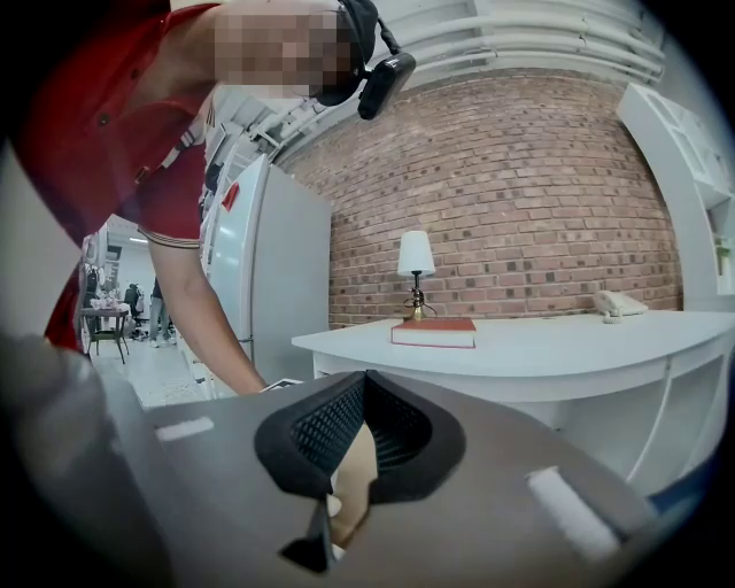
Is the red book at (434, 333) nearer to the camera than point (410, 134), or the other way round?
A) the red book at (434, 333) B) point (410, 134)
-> A
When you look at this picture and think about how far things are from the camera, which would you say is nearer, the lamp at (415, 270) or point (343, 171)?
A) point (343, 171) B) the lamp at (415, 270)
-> B
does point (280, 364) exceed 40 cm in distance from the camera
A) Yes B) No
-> A
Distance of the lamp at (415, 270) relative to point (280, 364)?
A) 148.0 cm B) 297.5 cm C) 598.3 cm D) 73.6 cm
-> D
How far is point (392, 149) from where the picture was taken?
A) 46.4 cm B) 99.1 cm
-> B
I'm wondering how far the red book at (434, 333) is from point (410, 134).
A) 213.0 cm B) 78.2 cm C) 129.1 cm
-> C
